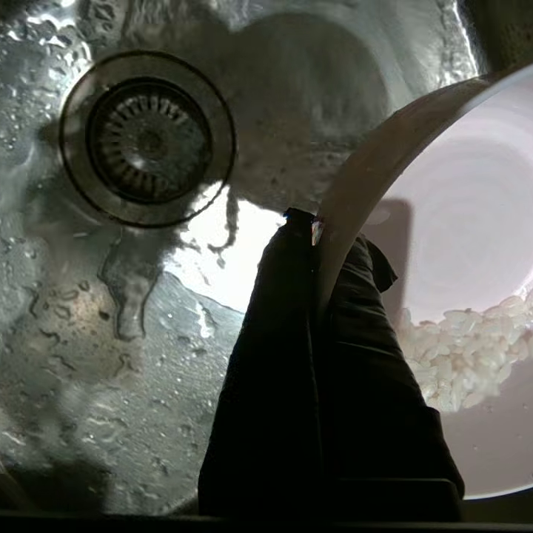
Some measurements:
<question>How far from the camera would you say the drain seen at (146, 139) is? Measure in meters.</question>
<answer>0.334 m</answer>
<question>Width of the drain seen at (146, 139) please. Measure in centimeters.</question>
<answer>11.8 cm</answer>
